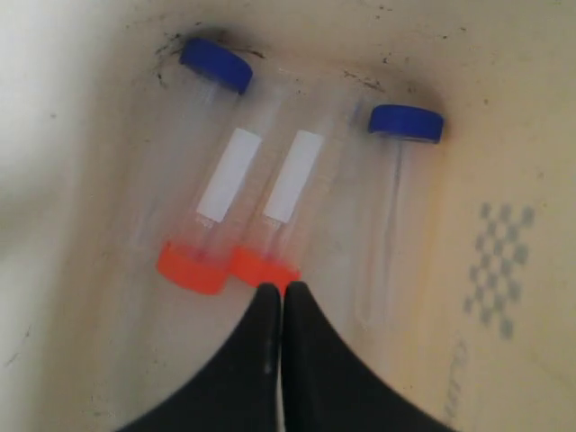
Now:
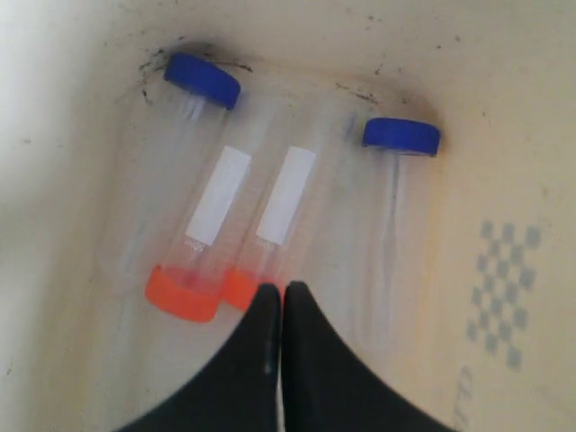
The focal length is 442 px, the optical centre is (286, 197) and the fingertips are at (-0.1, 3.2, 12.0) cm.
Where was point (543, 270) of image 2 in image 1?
[536, 246]
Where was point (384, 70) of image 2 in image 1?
[392, 59]
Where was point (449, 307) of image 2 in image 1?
[447, 284]
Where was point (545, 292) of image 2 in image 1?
[538, 266]
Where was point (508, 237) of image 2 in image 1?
[504, 217]
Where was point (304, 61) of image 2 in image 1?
[315, 49]
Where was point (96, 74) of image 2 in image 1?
[116, 55]
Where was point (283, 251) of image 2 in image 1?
[288, 230]
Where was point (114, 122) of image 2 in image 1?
[130, 103]
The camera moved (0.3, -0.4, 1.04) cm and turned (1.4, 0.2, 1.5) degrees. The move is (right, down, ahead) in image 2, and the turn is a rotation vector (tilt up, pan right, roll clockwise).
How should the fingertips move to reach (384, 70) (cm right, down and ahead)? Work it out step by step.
Match in image 1: (392, 59)
Lens distortion: small
Without the rotation = (392, 59) rotated by (-1.4, -0.2, -1.5) degrees = (386, 68)
Shift in x = 386 − 384 = 2 px, too small to triangulate
Estimated depth ≈ 19.7 cm
Right of the camera = (x − centre x) × depth ÷ focal length = (384 − 286) × 19.7 ÷ 442 = 4.4 cm
Down from the camera = (y − centre y) × depth ÷ focal length = (70 − 197) × 19.7 ÷ 442 = -5.7 cm
Offset = (right, down, depth) − fingertips = (4.4, -5.7, 19.7) − (-0.1, 3.2, 12.0) = (4.5, -8.9, 7.7) cm
If I closed now, would that point be between the fingertips? no
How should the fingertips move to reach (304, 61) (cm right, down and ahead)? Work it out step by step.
Match in image 1: (315, 49)
Lens distortion: small
Without the rotation = (315, 49) rotated by (-1.4, -0.2, -1.5) degrees = (310, 60)
Shift in x = 310 − 304 = 6 px, too small to triangulate
Estimated depth ≈ 20.6 cm
Right of the camera = (x − centre x) × depth ÷ focal length = (304 − 286) × 20.6 ÷ 442 = 0.8 cm
Down from the camera = (y − centre y) × depth ÷ focal length = (61 − 197) × 20.6 ÷ 442 = -6.3 cm
Offset = (right, down, depth) − fingertips = (0.8, -6.3, 20.6) − (-0.1, 3.2, 12.0) = (0.9, -9.5, 8.6) cm
If I closed now, would that point be between the fingertips? no
